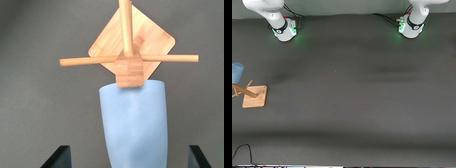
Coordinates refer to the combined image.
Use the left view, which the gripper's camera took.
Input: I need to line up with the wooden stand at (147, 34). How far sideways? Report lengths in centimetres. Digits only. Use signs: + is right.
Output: +3.6
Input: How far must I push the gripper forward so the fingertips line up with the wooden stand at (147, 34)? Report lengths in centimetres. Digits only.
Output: 35.5
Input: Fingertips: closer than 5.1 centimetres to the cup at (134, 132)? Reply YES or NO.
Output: YES
